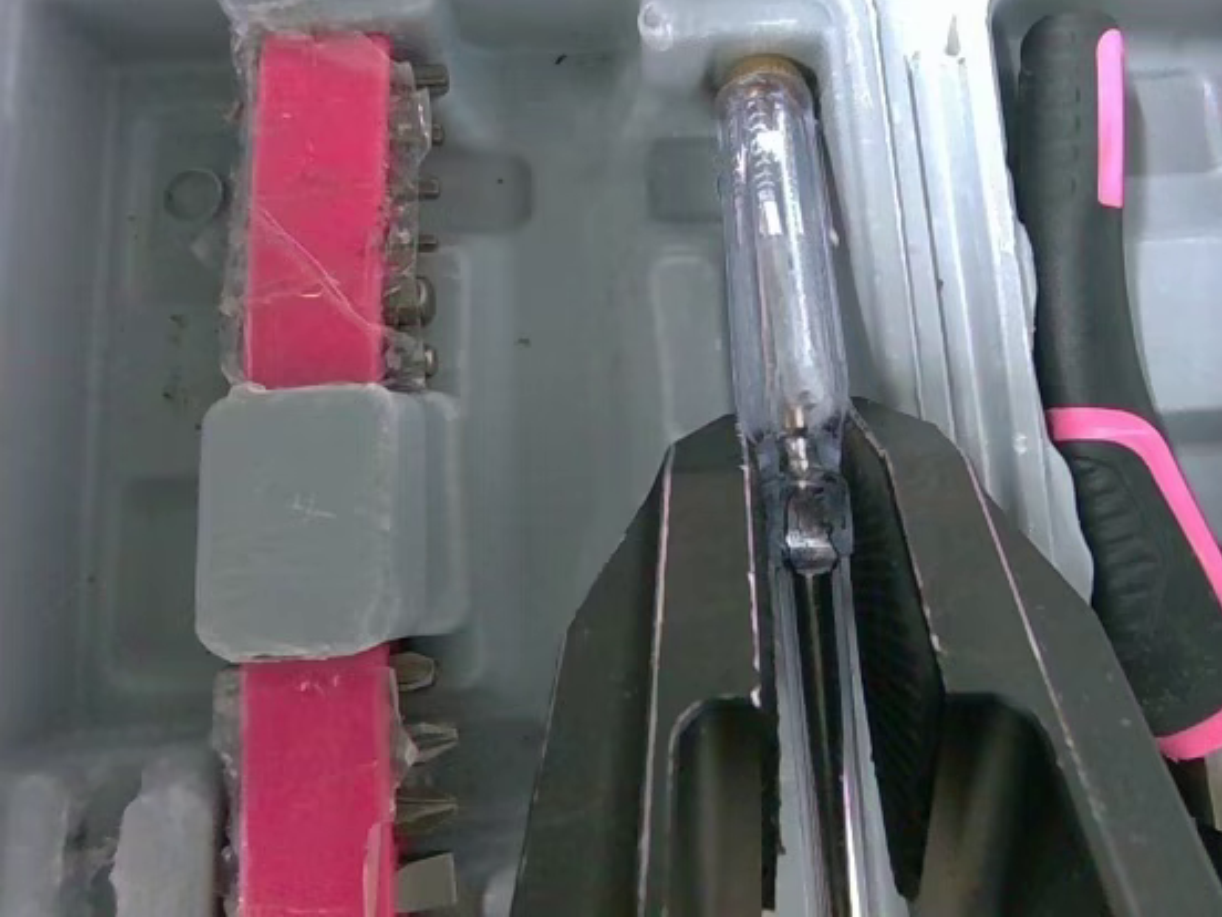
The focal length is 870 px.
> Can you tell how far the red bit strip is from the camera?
10 cm
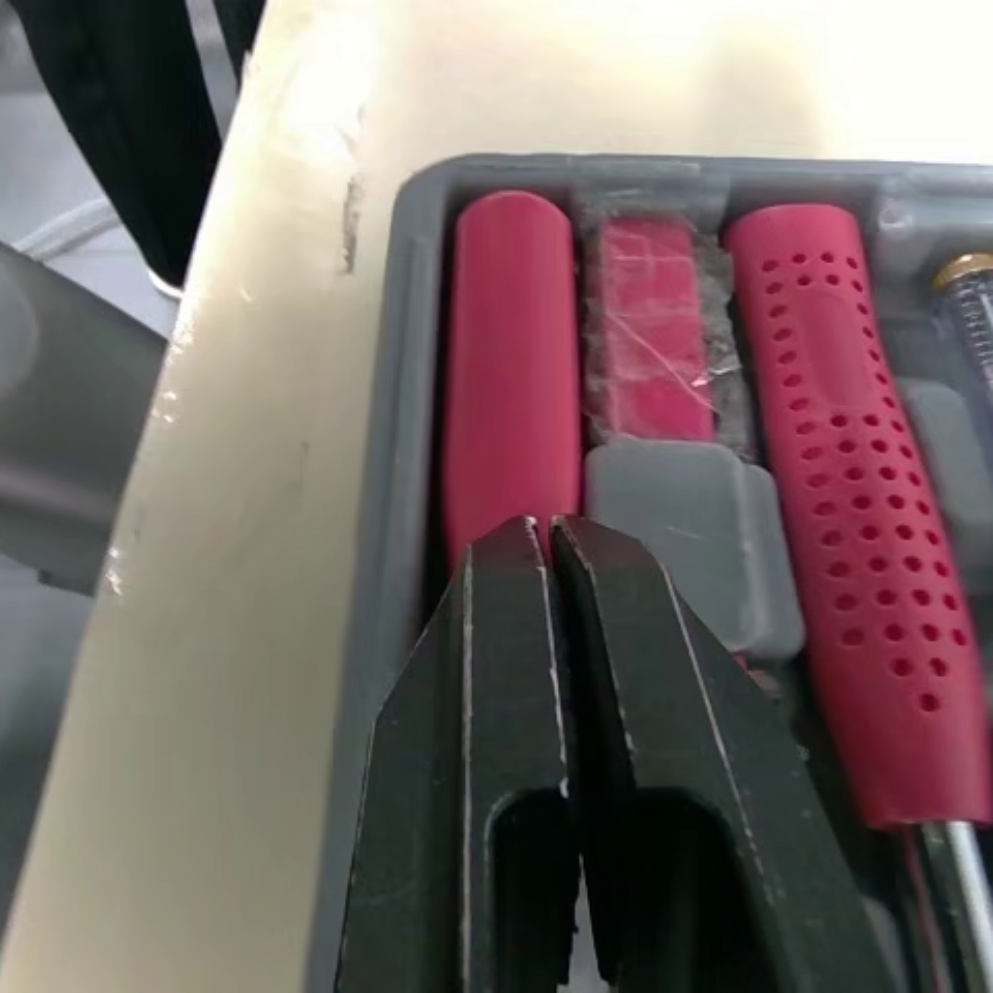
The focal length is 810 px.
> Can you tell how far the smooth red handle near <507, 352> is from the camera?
12 cm
